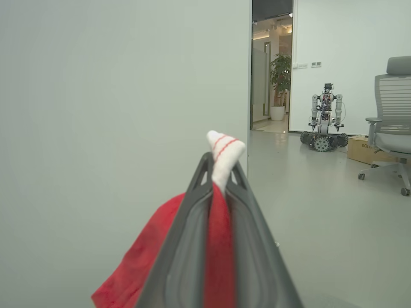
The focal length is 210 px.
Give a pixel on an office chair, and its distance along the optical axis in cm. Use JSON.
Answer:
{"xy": [407, 124], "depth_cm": 160.5}

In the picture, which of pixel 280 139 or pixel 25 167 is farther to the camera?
pixel 280 139

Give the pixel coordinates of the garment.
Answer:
(218, 239)

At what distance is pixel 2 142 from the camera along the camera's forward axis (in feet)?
1.059

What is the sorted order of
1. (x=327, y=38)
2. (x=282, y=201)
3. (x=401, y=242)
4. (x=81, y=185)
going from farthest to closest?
(x=327, y=38) → (x=282, y=201) → (x=401, y=242) → (x=81, y=185)

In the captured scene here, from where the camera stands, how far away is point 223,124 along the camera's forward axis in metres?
0.758

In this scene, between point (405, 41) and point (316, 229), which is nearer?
point (316, 229)

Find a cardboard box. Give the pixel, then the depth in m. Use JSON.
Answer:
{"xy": [360, 148], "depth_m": 2.064}

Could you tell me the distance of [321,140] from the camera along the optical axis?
255.1 centimetres

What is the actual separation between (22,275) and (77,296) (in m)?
0.149

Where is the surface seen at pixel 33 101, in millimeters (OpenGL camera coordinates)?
(-287, 88, -344)

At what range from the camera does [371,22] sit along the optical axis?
2383 mm

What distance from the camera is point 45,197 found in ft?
1.278

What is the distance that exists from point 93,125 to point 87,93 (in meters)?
0.064

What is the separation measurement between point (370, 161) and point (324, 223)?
119.9 centimetres

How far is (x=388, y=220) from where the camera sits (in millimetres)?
1220

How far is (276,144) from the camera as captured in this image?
298.3 cm

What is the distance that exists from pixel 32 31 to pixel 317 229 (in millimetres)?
1449

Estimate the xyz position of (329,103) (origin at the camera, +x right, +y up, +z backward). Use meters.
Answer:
(1.566, 0.635, -2.559)

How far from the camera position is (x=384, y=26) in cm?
231.7
